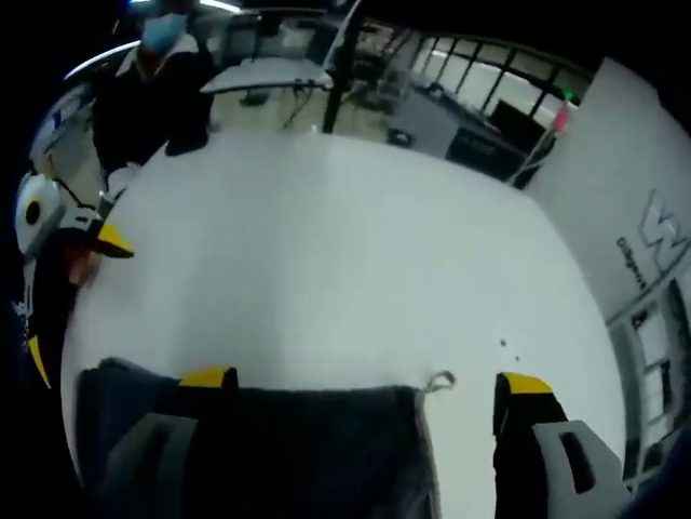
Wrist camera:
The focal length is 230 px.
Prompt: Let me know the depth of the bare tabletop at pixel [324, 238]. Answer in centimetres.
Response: about 26.8 centimetres

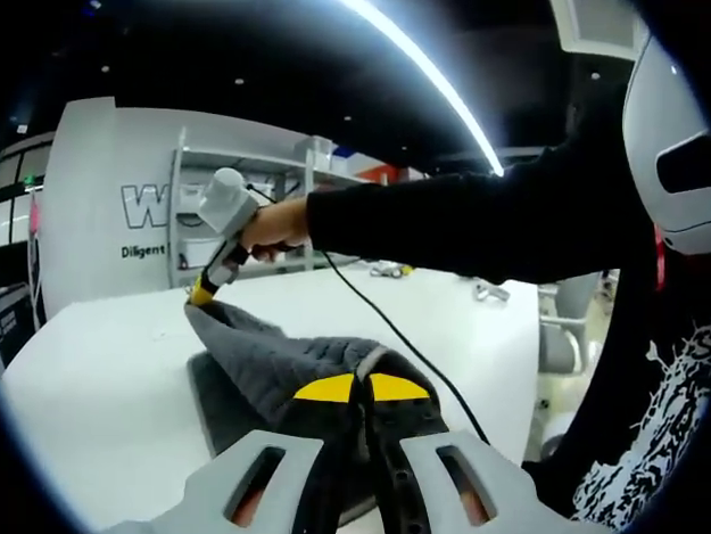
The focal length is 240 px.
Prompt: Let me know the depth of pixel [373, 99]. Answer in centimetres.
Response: about 262.9 centimetres

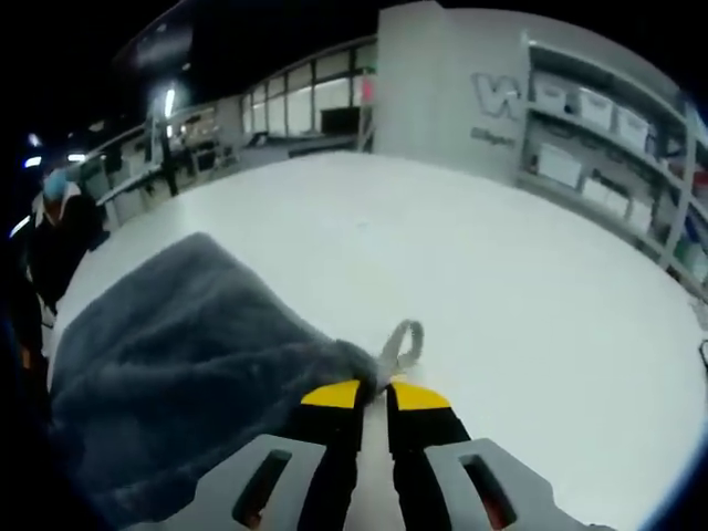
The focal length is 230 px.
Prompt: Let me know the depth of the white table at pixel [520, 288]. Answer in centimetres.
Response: about 20.7 centimetres

